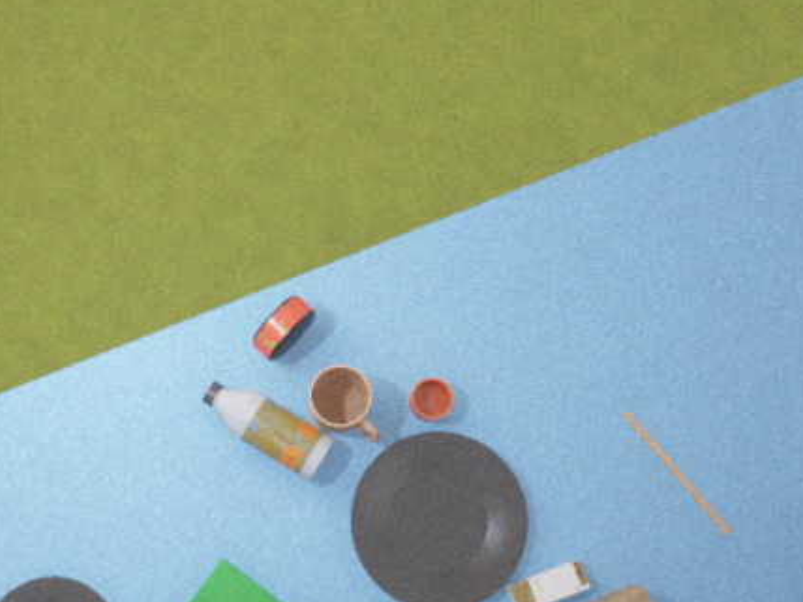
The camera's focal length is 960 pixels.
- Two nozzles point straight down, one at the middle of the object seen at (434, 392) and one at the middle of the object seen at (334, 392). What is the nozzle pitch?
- about 4.5 inches
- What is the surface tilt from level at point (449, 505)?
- about 0°
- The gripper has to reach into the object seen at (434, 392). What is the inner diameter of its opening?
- about 1.8 inches
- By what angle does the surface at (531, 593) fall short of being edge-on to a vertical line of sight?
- about 90°
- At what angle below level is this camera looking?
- about 74°
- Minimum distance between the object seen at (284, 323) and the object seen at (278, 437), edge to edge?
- about 1.6 inches
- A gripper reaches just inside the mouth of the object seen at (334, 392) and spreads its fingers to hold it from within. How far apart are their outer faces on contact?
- about 2.7 inches
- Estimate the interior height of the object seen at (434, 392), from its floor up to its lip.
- about 1.3 inches
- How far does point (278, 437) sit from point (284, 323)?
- about 5.4 inches
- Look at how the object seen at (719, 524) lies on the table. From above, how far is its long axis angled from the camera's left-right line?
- about 50°
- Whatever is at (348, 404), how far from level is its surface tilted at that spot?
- about 0°
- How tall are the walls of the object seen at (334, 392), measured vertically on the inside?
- about 3.3 inches
